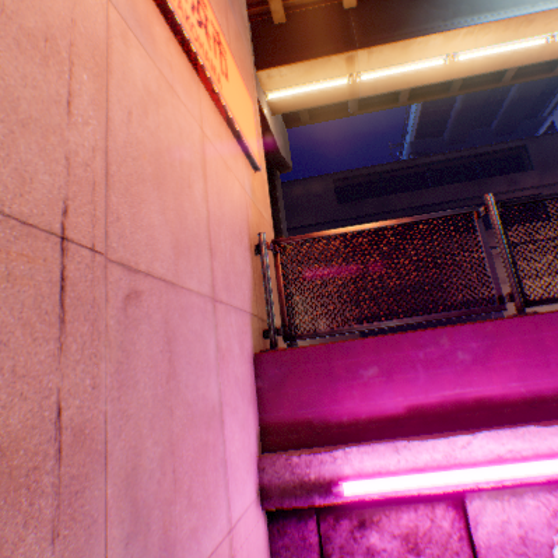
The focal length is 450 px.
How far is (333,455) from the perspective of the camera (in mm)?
3977

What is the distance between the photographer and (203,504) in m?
2.80

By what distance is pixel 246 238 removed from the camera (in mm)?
4936

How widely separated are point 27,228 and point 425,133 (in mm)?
54348

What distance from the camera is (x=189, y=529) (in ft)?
8.45

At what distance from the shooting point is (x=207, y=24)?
13.5 ft

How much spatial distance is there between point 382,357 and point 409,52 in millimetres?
8898

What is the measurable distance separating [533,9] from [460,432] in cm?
1012

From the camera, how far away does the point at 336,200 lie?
85.3ft

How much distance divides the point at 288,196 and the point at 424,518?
23728 millimetres

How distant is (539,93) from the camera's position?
133 ft

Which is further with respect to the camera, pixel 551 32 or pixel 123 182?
pixel 551 32

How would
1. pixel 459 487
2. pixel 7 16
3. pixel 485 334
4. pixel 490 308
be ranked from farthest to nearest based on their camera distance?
pixel 490 308 → pixel 485 334 → pixel 459 487 → pixel 7 16

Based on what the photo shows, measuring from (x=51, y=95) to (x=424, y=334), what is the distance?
355cm

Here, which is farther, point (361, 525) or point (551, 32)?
point (551, 32)

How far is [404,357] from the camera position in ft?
13.8

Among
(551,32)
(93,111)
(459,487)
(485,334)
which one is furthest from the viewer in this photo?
(551,32)

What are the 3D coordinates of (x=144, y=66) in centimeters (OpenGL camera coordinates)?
(-85, 136, -270)

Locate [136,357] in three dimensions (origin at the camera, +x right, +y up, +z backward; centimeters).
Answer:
(-67, -35, -220)

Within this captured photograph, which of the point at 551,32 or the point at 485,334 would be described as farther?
the point at 551,32

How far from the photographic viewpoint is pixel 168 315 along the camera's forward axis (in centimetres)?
262

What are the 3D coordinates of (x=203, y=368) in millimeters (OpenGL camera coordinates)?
(-494, -563, -3080)

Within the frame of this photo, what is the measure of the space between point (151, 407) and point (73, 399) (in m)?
0.63
